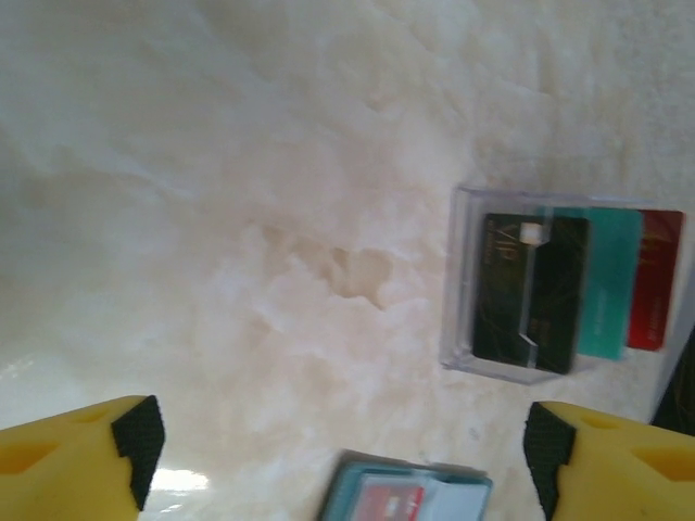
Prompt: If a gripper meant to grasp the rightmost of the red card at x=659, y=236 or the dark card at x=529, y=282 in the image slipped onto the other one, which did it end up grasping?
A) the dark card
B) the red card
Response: A

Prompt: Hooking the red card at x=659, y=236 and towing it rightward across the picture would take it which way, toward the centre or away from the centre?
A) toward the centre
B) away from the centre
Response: B

